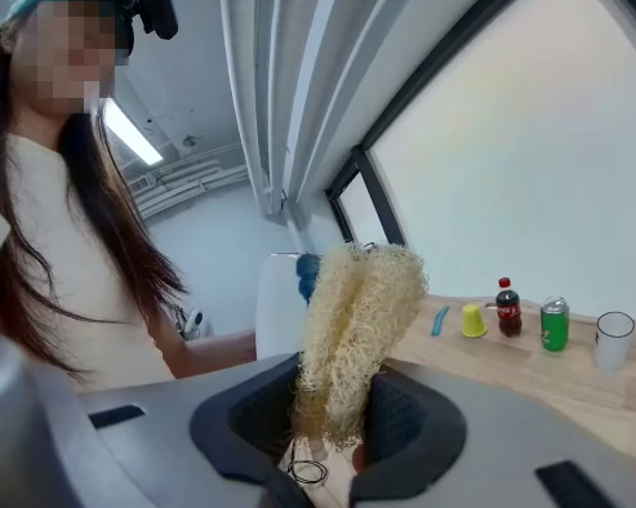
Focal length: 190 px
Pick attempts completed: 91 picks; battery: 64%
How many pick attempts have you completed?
91 picks
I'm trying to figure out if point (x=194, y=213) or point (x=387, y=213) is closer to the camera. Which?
point (x=387, y=213)
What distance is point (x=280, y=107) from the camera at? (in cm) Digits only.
100.4
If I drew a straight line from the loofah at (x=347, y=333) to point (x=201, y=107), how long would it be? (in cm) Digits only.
270.0
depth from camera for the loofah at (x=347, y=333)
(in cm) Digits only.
8.5
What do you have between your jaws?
A pale, fibrous loofah
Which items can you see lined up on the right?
A blue object, yellow cup, cola bottle, green can and white cup
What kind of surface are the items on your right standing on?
A light wooden surface
